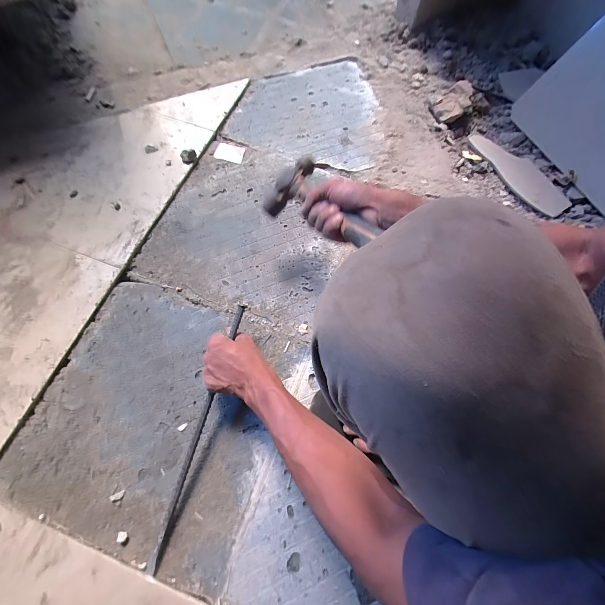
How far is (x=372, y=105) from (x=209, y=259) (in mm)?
572

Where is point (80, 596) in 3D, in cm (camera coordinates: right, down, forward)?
(-30.0, 39.7, 40.0)

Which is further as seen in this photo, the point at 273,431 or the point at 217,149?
the point at 217,149

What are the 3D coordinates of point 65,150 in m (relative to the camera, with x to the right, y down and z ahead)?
(-0.511, -0.329, 0.640)

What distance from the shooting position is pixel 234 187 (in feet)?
2.172

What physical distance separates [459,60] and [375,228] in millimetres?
799

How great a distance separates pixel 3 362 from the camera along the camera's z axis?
1.663 feet

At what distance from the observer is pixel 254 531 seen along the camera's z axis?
17.33 inches

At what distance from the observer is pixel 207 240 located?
0.611 m

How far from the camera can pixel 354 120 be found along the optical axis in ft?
2.417

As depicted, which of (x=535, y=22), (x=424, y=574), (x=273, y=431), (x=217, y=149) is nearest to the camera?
(x=424, y=574)

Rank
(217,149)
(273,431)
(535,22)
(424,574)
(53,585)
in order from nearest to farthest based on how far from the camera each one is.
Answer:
(424,574)
(273,431)
(53,585)
(217,149)
(535,22)

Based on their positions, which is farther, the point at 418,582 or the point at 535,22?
the point at 535,22

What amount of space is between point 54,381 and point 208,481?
1.039ft

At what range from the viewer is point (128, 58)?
0.855m

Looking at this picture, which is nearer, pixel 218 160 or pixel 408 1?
pixel 218 160

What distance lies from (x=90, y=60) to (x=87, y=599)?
1.213 metres

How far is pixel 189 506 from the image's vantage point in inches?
17.64

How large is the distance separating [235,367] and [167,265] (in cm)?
28.8

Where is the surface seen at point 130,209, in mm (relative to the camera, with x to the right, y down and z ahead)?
(-364, -198, 627)

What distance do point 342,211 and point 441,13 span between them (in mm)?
817

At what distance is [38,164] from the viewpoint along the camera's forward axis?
24.62 inches

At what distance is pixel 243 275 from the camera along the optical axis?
0.590m
